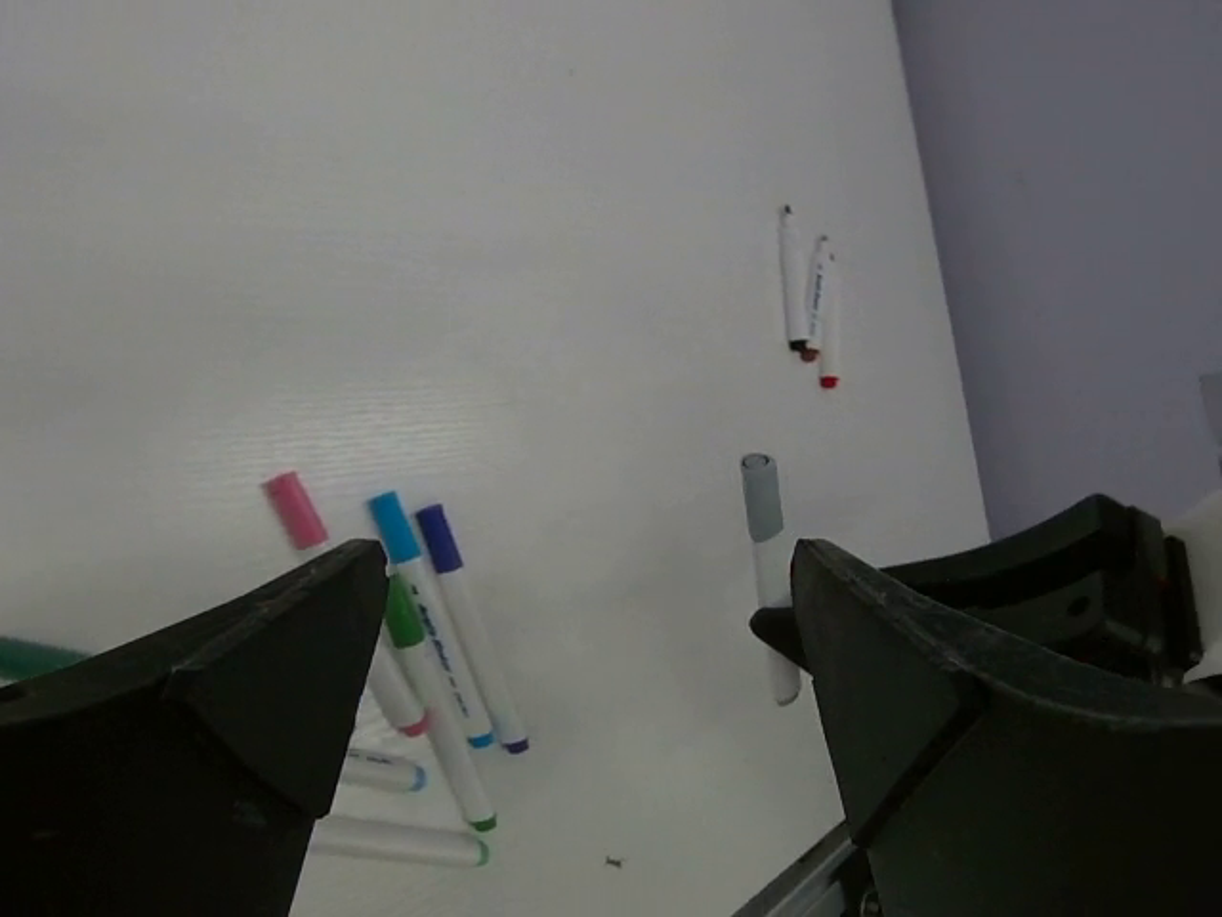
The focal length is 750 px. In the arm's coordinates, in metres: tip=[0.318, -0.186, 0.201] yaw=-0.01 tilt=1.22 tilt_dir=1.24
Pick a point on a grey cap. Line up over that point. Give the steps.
Grey cap: pixel (760, 482)
Going straight down, the gripper lands at: (284, 590)
Gap right in the image ≈ 0.114 m
Gap up in the image ≈ 0.035 m
Image right, in the arm's axes = (cos(yaw), sin(yaw)) = (cos(-0.01), sin(-0.01)) = (1.000, -0.010)
Image up, in the arm's axes = (-sin(yaw), cos(yaw)) = (0.010, 1.000)
Move = gap right × image right + gap up × image up = 0.114 × (1.000, -0.010) + 0.035 × (0.010, 1.000) = (0.114, 0.034) m
Target = tip + move = (0.318, -0.186) + (0.114, 0.034) = (0.432, -0.152) m
Distance to move = √(0.114² + 0.034²) = 0.119 m
Already lined up (within 0.02 m)? 0.119 ≥ 0.02, so no
